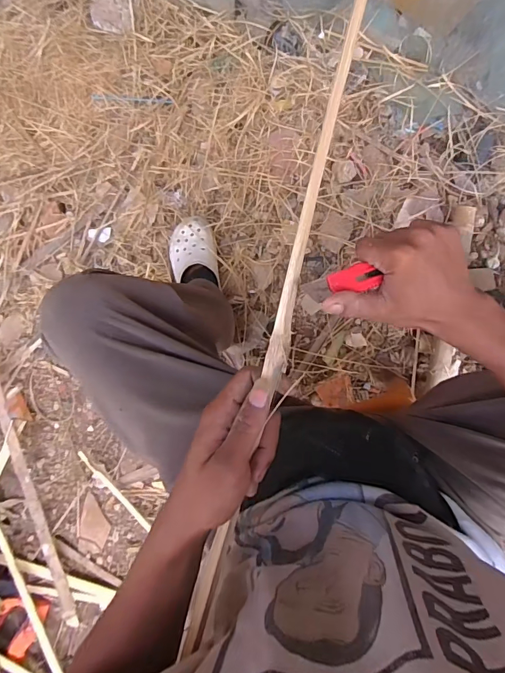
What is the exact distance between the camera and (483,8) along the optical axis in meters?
0.69

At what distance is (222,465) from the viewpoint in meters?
0.31

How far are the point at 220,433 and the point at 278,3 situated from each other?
1086mm

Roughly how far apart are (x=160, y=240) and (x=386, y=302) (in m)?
0.75

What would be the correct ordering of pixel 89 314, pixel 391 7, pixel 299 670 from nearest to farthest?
pixel 299 670 < pixel 89 314 < pixel 391 7

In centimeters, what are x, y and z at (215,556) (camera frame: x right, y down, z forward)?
(-2.5, 16.1, 34.5)

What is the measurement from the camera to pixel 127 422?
499 mm

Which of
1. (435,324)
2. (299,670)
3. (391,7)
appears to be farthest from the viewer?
(391,7)

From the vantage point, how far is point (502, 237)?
2.623 feet

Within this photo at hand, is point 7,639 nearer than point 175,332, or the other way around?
point 175,332

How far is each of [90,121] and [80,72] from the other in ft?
0.41

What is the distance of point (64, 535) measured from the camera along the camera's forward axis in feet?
3.16

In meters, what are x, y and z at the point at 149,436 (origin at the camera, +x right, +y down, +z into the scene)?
(-0.112, 0.105, 0.501)

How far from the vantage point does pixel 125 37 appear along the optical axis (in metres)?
0.95

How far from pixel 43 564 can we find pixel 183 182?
2.819ft

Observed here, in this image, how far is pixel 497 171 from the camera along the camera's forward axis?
2.625ft

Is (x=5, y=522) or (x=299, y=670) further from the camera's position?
(x=5, y=522)

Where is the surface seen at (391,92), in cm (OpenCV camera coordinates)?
(31.0, -54.5, 80.1)

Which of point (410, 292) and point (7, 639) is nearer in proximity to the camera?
point (410, 292)

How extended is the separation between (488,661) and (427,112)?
0.90 meters

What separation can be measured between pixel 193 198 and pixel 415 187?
501 millimetres

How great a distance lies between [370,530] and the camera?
39.3 cm

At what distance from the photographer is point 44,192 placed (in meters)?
0.98
